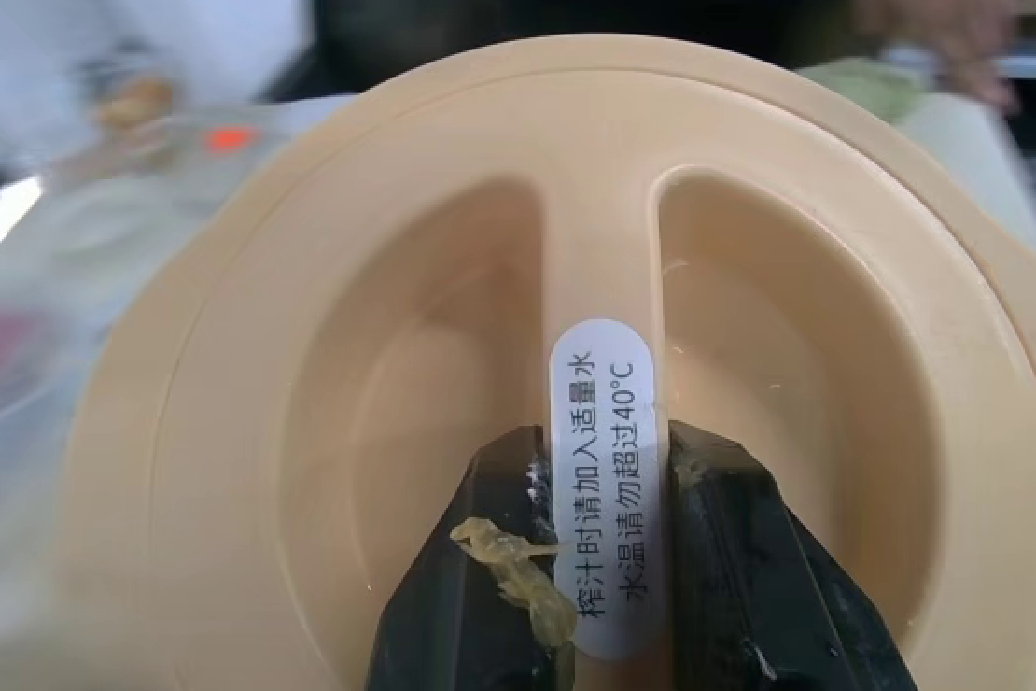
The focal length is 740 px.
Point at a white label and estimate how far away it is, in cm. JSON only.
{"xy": [611, 566], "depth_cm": 8.4}
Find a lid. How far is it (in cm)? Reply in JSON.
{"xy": [292, 406], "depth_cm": 10.6}
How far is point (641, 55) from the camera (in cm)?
12.6
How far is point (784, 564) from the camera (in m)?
0.068
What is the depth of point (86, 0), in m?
0.863
